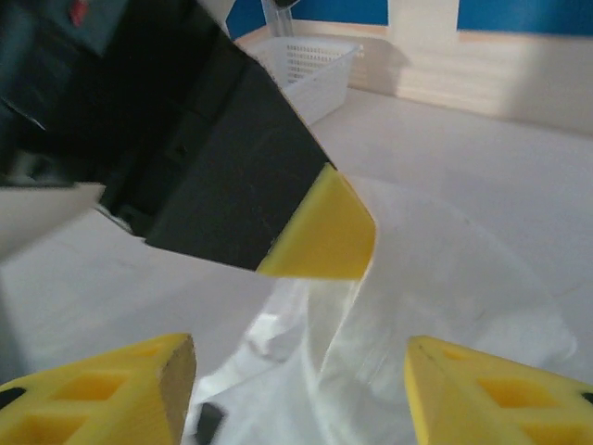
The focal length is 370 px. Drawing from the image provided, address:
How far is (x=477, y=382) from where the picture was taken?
0.069m

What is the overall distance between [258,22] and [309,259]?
800 mm

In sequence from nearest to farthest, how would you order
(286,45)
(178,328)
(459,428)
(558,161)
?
1. (459,428)
2. (178,328)
3. (558,161)
4. (286,45)

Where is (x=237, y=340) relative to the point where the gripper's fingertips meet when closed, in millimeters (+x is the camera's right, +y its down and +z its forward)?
(-60, 88, 280)

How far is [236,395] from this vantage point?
27.8 cm

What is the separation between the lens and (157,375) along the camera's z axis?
7.2 centimetres

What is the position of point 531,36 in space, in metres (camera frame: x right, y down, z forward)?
(0.315, -0.248, 0.480)

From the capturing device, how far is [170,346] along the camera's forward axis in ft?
0.270

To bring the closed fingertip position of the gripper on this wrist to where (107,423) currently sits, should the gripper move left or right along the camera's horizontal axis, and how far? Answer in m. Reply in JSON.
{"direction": "left", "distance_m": 0.030}

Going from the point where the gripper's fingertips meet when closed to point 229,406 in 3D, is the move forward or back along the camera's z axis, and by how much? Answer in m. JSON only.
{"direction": "forward", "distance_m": 0.179}

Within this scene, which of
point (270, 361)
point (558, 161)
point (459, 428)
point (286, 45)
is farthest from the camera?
point (286, 45)

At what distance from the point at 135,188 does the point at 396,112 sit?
0.618 meters

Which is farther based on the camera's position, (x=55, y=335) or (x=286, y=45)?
(x=286, y=45)

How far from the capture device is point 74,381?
70mm

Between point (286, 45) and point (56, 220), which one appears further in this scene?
point (286, 45)

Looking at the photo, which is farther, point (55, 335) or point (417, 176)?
point (417, 176)

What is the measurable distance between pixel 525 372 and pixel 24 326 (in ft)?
1.795

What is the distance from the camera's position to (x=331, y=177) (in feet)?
0.309

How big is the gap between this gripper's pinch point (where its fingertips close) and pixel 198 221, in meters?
0.045

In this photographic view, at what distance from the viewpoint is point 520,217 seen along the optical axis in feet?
1.377

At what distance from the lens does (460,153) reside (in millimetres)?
529

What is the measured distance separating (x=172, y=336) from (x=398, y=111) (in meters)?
0.645

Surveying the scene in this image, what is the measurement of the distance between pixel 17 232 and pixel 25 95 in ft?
2.195

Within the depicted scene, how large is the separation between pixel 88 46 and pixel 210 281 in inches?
15.21

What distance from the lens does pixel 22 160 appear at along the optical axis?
8.4cm

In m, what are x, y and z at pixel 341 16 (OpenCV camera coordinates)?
(0.088, -0.388, 0.680)

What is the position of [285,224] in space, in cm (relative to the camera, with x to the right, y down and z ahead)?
(-0.2, 0.1, 9.7)
